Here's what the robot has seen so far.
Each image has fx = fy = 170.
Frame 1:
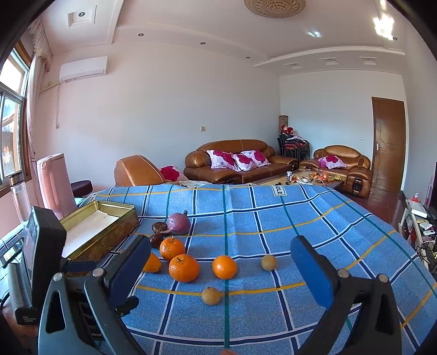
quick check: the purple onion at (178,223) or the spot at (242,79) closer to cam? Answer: The purple onion at (178,223)
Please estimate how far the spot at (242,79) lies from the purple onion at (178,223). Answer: ~3.84 meters
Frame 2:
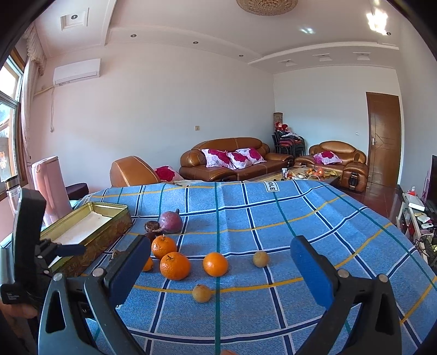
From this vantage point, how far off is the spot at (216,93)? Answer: ~2.98 meters
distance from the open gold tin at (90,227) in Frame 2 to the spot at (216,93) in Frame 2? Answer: ~3.32 meters
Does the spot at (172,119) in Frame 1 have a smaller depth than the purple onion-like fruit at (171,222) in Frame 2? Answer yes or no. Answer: No
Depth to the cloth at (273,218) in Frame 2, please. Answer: ~0.37 meters
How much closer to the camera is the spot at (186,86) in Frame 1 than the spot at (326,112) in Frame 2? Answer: 0.58 meters
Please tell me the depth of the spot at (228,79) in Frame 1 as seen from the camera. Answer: ~2.98 meters
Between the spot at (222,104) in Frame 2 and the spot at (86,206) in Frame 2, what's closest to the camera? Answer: The spot at (86,206) in Frame 2
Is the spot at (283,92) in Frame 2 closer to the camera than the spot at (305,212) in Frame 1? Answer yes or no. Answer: No
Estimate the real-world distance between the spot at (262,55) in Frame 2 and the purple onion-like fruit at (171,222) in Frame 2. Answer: ~4.18 meters
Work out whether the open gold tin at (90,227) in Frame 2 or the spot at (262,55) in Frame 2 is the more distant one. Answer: The spot at (262,55) in Frame 2
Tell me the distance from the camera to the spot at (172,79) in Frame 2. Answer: ~2.38 meters
